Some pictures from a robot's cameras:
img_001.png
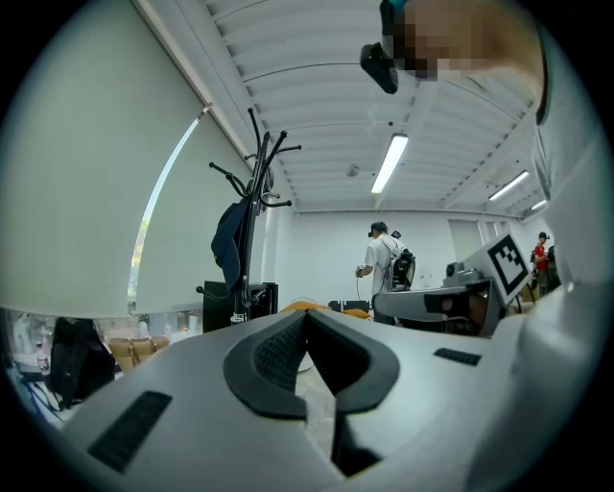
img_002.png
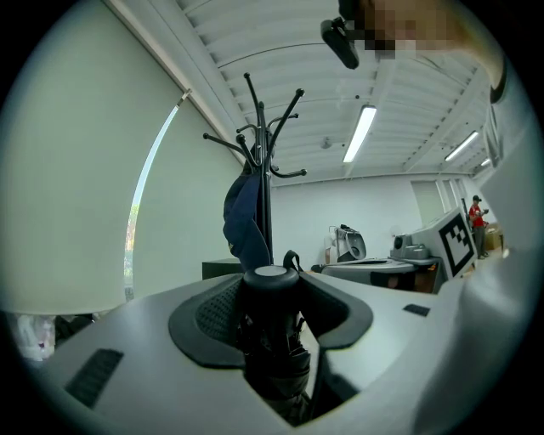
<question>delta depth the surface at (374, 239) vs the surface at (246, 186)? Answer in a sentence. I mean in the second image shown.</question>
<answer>The range offset of the surface at (374, 239) beyond the surface at (246, 186) is 7.3 feet.</answer>
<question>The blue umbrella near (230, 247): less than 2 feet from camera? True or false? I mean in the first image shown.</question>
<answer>True</answer>
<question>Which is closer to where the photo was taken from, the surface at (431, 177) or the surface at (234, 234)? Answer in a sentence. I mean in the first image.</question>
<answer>Between the surface at (431, 177) and the surface at (234, 234), the lens is nearest to the surface at (234, 234).</answer>
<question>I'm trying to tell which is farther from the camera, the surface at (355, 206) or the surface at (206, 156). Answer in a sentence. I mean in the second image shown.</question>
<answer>Given the surface at (355, 206) and the surface at (206, 156), the farther one from the lens is the surface at (355, 206).</answer>
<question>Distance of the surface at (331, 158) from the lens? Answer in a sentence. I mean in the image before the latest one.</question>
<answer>The surface at (331, 158) lies at roughly 6.9 feet from the camera.</answer>
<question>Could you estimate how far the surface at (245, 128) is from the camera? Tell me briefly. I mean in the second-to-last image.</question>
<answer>The surface at (245, 128) is at a depth of 4.5 feet.</answer>
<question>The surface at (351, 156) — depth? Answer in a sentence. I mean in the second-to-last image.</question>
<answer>By my estimate, the surface at (351, 156) is 6.6 feet from the camera.</answer>
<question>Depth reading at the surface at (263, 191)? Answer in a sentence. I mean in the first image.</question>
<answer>The surface at (263, 191) has a depth from the camera of 1.8 feet.</answer>
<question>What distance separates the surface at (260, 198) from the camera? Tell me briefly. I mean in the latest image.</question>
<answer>The surface at (260, 198) is at a depth of 1.1 feet.</answer>
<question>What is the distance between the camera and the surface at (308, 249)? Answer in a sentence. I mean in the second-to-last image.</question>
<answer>The surface at (308, 249) lies at roughly 11.1 feet from the camera.</answer>
